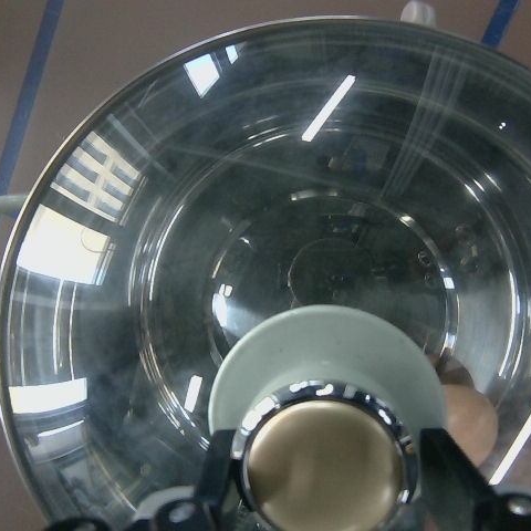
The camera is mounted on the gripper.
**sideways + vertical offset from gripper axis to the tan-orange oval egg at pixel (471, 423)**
74 millimetres right, then 25 millimetres down.

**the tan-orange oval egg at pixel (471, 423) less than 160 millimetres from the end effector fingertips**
Yes.

